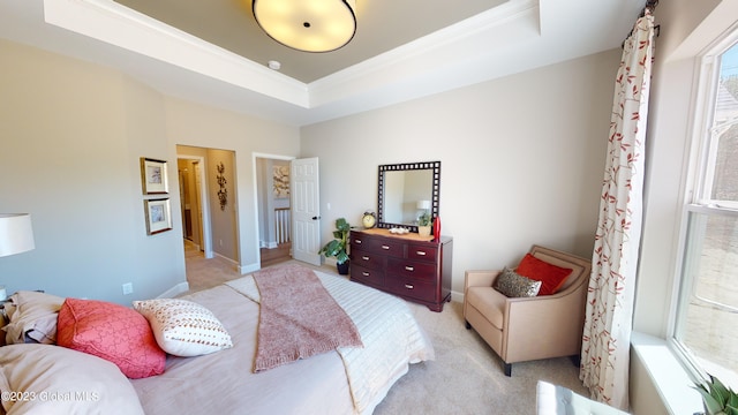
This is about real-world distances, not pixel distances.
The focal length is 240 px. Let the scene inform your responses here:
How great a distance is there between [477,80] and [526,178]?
1.20 meters

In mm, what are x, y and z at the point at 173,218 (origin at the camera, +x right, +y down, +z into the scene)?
(-2598, 146, 3203)

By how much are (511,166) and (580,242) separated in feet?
3.16

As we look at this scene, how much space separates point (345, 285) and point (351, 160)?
2.34m

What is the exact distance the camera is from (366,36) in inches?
92.1

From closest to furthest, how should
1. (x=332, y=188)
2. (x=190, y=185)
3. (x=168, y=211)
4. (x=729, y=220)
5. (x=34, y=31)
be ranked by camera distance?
(x=729, y=220)
(x=34, y=31)
(x=168, y=211)
(x=332, y=188)
(x=190, y=185)

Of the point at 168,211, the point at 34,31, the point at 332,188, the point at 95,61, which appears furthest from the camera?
the point at 332,188

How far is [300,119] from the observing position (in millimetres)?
4156

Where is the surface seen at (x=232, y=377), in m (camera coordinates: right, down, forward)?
(-0.60, 0.75, 1.07)

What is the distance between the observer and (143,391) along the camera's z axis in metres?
0.98

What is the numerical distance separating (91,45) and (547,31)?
3.69 metres

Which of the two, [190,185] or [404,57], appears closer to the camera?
[404,57]

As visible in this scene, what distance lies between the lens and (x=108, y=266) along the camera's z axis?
244 centimetres

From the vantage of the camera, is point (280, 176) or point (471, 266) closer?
point (471, 266)

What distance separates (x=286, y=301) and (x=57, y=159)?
2430mm

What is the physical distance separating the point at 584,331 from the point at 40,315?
10.3 ft

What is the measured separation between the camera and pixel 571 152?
229 centimetres

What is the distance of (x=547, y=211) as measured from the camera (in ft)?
8.00

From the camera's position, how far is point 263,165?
550 centimetres

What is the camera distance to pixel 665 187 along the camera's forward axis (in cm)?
141

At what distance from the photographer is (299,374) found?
1101 millimetres

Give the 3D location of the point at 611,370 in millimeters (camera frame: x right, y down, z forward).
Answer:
(1457, 979, 1446)

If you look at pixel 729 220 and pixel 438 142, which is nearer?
pixel 729 220
